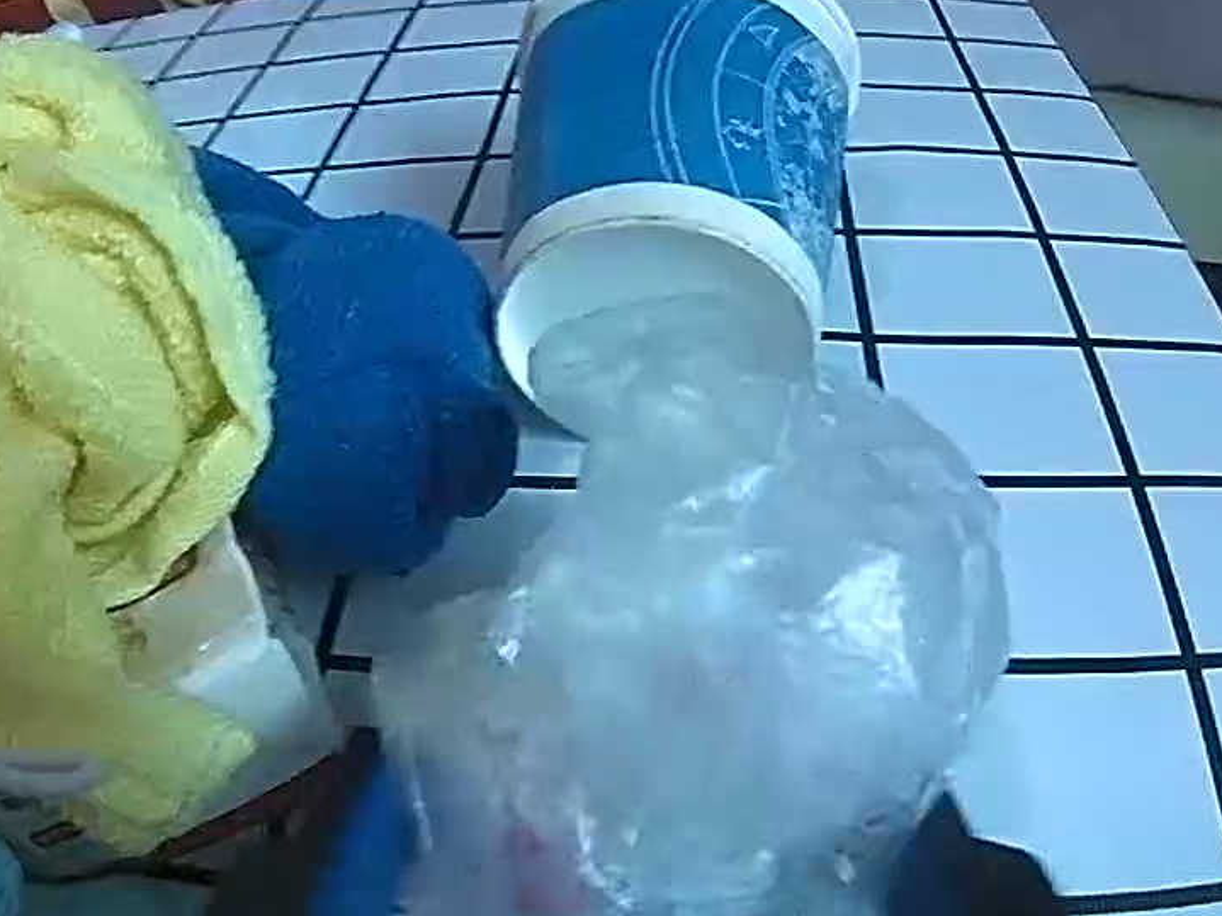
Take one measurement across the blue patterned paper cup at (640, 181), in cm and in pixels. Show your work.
Physical size: about 5.6 cm
Endpoints: (512, 171), (843, 197)
Apparent size = sqrt((843 - 512)^2 + (197 - 171)^2) = 332 px
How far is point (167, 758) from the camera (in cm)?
10.8
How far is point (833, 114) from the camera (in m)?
0.183
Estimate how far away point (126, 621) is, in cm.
11.4
